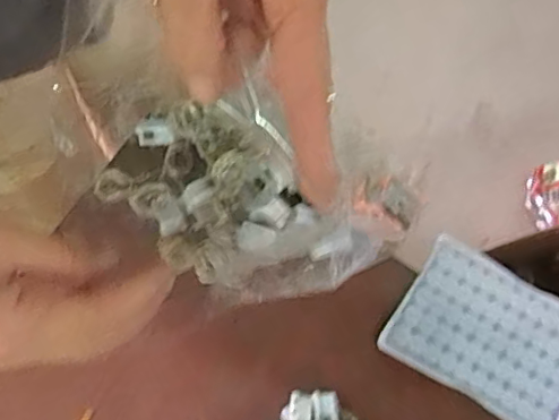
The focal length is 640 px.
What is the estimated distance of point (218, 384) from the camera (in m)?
0.426

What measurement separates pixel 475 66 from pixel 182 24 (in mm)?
1247

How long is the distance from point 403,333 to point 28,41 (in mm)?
302

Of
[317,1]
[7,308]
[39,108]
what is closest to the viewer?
[317,1]

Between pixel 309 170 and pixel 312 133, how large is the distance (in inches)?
0.66

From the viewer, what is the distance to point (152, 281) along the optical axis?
30.0 cm

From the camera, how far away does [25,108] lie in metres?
0.463

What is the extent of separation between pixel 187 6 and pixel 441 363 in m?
0.308

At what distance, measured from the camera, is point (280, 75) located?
254mm

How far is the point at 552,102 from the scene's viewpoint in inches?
63.31

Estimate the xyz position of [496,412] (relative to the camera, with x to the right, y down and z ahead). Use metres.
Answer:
(0.143, 0.134, 0.430)

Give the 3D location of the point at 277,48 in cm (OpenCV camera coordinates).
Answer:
(-0.1, -6.1, 24.7)

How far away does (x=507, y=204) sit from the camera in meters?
1.295

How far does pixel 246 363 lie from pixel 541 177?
101.3cm

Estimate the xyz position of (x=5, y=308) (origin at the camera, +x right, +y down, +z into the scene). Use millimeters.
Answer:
(-118, 42, 266)

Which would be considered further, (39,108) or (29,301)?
(39,108)

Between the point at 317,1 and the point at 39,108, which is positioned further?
the point at 39,108

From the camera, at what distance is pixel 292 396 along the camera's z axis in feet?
1.341

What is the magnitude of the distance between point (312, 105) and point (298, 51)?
20 mm

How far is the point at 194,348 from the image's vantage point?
1.413 feet

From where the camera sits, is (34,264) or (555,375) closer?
(34,264)

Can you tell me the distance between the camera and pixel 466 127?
1.370 metres

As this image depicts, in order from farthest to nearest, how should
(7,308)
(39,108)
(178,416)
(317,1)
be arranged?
1. (39,108)
2. (178,416)
3. (7,308)
4. (317,1)
